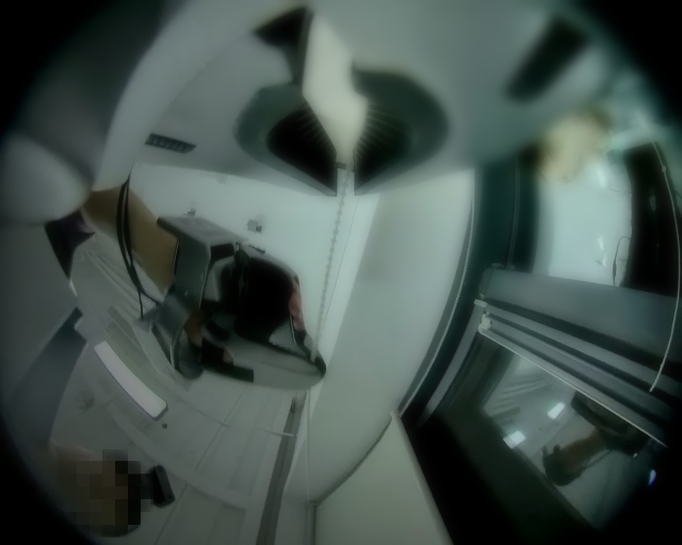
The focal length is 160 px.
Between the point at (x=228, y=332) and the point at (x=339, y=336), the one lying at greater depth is the point at (x=339, y=336).
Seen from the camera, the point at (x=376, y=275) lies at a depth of 13 inches.
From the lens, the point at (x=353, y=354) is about 13 inches away.
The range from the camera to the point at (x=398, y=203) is 12 inches.
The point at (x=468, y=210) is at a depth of 13 inches.
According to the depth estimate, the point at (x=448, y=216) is 13 inches from the camera.
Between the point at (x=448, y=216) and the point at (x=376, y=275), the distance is 9 inches.
